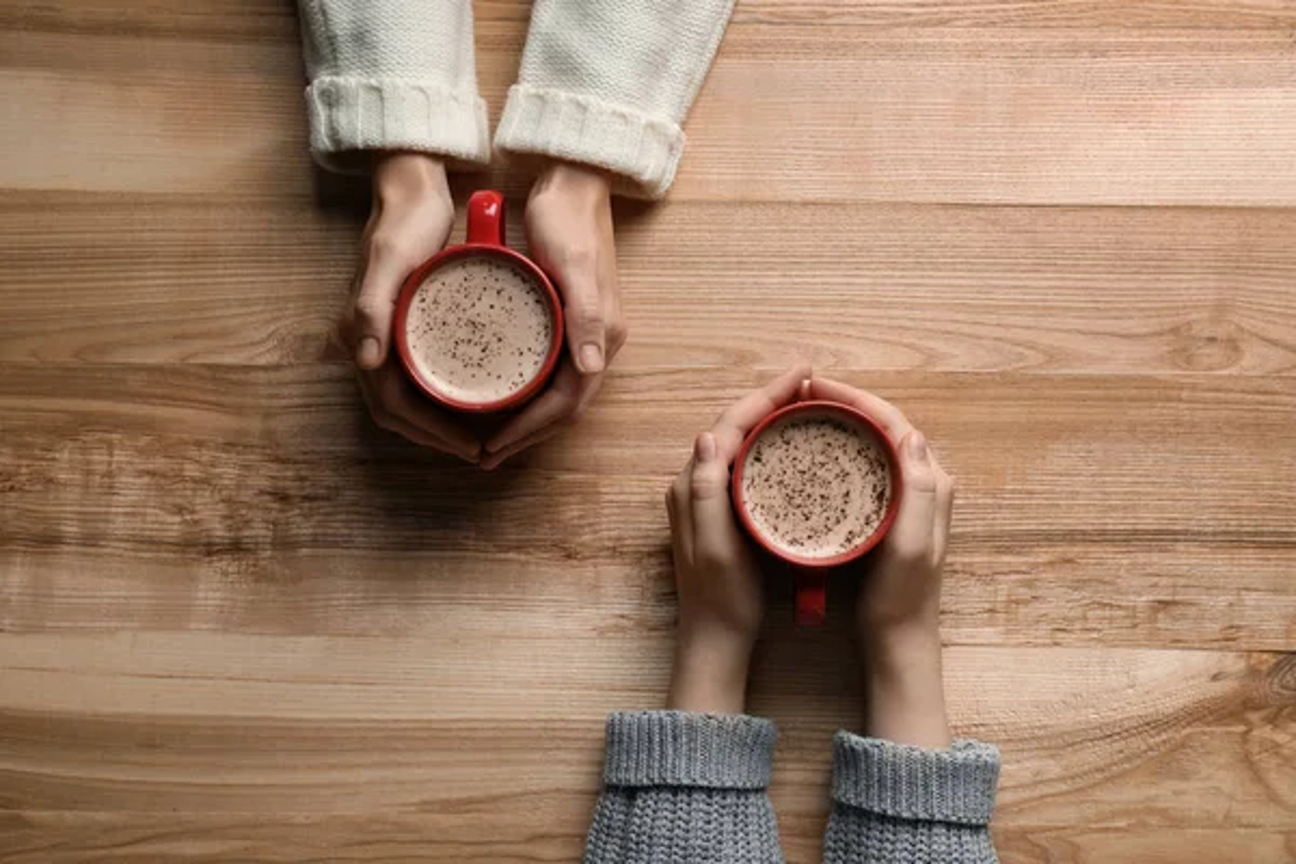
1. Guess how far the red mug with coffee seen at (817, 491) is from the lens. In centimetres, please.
roughly 104.1 cm
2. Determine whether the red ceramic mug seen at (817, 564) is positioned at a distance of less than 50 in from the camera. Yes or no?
yes
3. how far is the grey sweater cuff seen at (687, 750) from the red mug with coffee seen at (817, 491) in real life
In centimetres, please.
roughly 16.1 cm
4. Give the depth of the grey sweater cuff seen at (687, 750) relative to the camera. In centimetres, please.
roughly 108.4 cm
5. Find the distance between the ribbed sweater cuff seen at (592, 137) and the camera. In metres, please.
roughly 1.095 m
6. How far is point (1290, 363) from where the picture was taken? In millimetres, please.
roughly 1125 mm
